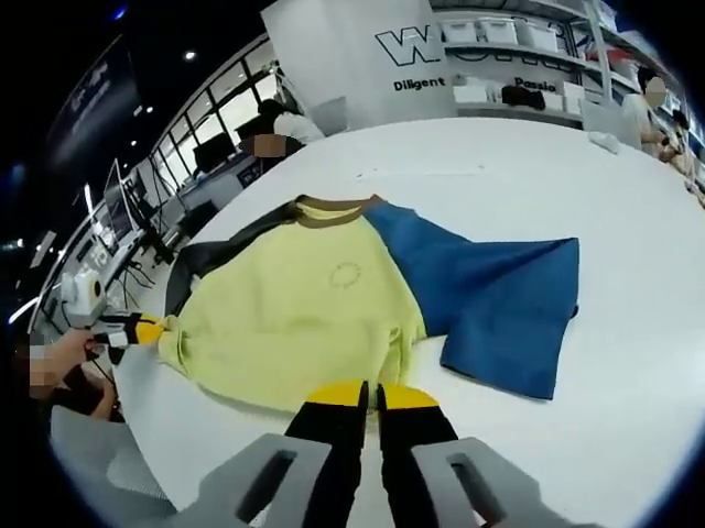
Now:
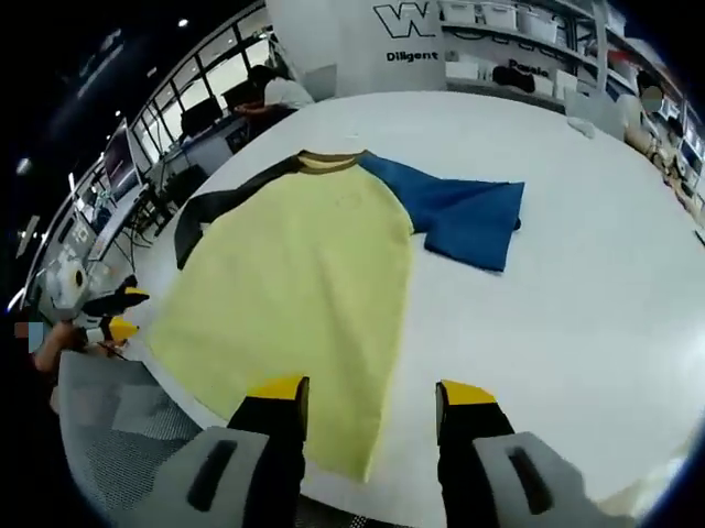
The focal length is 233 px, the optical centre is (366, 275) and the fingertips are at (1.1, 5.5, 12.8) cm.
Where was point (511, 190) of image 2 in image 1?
[564, 254]
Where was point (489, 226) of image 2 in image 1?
[536, 319]
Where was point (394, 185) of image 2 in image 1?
[403, 250]
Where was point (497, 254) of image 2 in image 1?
[544, 370]
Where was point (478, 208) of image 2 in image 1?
[522, 289]
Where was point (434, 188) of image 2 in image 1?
[461, 258]
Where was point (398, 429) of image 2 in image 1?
out of view
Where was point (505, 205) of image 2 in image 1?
[558, 280]
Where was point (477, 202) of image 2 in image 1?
[521, 279]
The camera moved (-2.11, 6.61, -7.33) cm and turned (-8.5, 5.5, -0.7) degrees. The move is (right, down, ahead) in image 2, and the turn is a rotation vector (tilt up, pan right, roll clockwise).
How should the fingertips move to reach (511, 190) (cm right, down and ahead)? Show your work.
Same point in image 1: (564, 254)
Lens distortion: too large to triangulate
Depth ≈ 23.0 cm
Right of the camera ≈ 17.8 cm
Down from the camera ≈ -10.4 cm
From the fingertips = (right, down, depth) − fingertips = (17.8, -10.4, 23.0) − (1.1, 5.5, 12.8) = (16.7, -15.9, 10.2) cm
Between the fingers? no
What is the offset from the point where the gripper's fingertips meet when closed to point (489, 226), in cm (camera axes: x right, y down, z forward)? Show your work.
Same point in image 1: (536, 319)
Lens distortion: too large to triangulate
Depth ≈ 22.4 cm
Right of the camera ≈ 13.5 cm
Down from the camera ≈ -5.5 cm
From the fingertips = (right, down, depth) − fingertips = (13.5, -5.5, 22.4) − (1.1, 5.5, 12.8) = (12.4, -11.0, 9.6) cm
Between the fingers? no
